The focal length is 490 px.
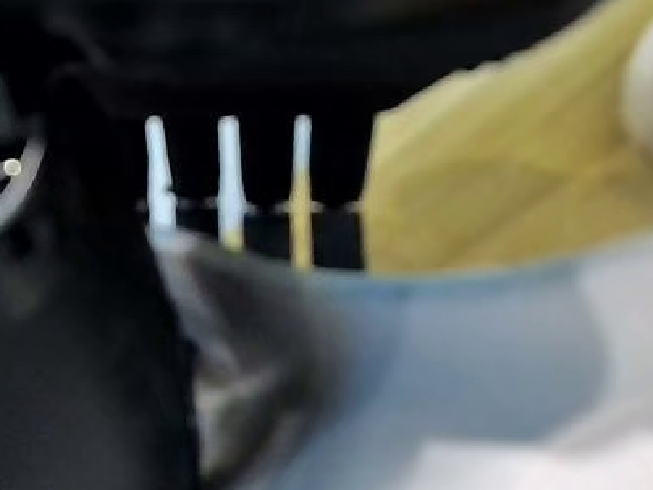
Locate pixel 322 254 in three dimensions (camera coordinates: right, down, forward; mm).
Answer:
(-1, 2, 129)

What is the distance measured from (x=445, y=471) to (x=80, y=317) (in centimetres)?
7.4

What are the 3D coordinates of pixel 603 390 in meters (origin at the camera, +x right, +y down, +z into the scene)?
(0.050, 0.026, 0.100)

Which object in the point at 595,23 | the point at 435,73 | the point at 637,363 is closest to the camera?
the point at 435,73

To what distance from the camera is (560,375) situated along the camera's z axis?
4.14 inches

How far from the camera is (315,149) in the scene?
0.112m

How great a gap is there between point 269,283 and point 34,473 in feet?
0.178

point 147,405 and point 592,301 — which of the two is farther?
point 592,301

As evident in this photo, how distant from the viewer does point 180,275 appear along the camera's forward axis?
0.107m

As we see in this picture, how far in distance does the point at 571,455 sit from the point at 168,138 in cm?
10.2

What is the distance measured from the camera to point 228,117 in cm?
8.1

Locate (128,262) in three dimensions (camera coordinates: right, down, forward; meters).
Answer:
(-0.028, 0.003, 0.066)

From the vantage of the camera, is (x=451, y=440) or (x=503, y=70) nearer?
(x=451, y=440)

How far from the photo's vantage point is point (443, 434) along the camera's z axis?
0.104m

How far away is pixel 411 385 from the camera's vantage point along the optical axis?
0.369 feet

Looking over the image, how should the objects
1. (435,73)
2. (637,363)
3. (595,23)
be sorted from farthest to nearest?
(595,23) → (637,363) → (435,73)

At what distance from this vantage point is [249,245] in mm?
126

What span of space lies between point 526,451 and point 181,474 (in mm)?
63

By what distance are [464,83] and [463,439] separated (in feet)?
0.550

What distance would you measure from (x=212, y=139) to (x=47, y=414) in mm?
69

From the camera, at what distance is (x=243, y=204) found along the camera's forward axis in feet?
0.423

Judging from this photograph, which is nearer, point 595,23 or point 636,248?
point 636,248

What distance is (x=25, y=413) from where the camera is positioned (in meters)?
0.063
